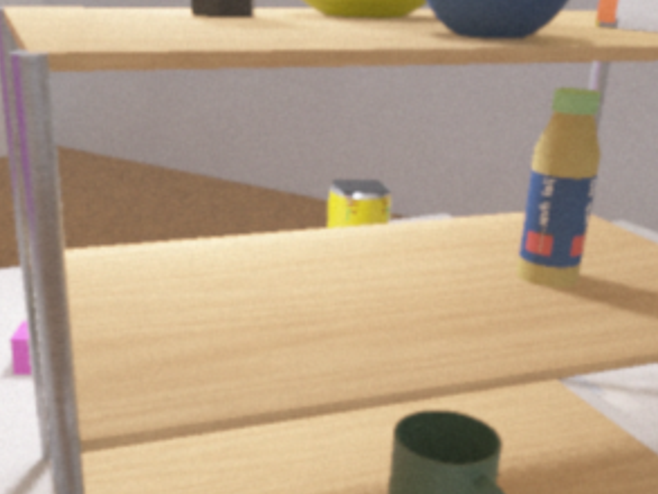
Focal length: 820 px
Q1. Of the spot at 21,131 and the mug at 443,492, which is a longer way from the camera?
A1. The mug at 443,492

Q2. Of the two, the spot at 268,55 and the spot at 519,284, which one is farther back?
A2. The spot at 519,284

Q3. What depth would a depth sensor at the camera report for the spot at 591,472?
A3. 69.3 cm

